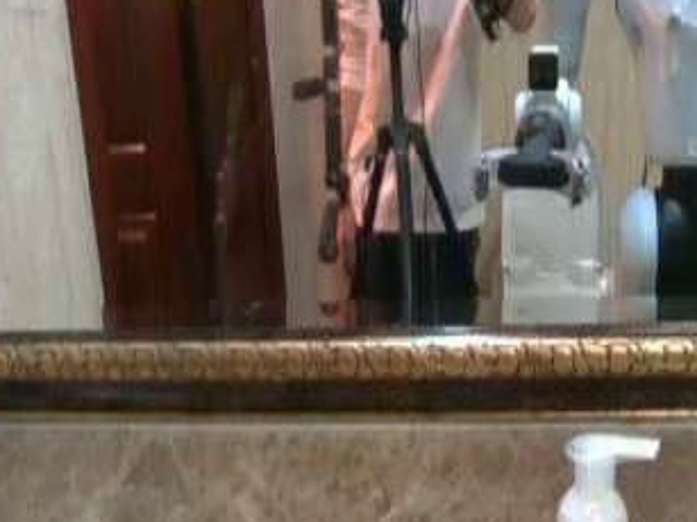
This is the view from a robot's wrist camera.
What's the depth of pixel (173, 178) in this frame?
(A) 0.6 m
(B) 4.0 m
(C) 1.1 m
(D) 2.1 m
(D) 2.1 m
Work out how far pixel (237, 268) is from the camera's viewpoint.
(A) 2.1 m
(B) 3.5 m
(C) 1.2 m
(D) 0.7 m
(A) 2.1 m
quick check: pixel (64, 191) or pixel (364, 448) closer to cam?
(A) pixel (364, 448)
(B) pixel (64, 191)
(A) pixel (364, 448)
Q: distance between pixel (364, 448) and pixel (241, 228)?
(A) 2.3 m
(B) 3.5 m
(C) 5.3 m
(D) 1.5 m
(D) 1.5 m
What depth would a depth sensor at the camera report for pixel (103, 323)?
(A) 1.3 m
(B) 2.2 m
(A) 1.3 m
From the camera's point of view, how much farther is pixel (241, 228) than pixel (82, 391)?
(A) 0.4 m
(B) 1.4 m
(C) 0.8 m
(B) 1.4 m
